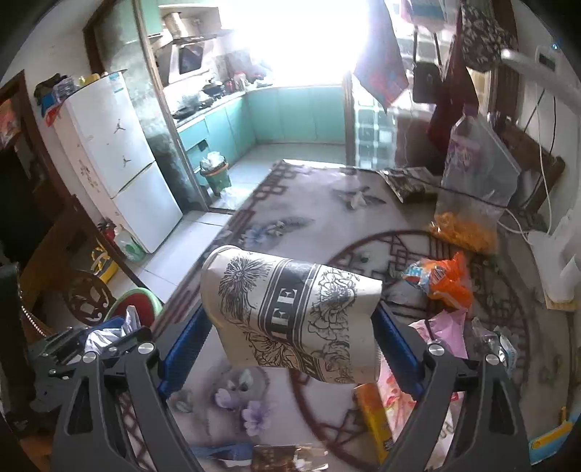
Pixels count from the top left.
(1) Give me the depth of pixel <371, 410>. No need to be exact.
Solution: Approx. 0.2 meters
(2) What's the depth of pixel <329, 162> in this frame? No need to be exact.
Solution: Approx. 2.1 meters
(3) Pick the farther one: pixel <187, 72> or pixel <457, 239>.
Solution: Pixel <187, 72>
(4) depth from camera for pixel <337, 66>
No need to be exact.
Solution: Approx. 2.0 meters
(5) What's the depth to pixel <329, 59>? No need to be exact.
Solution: Approx. 2.0 meters
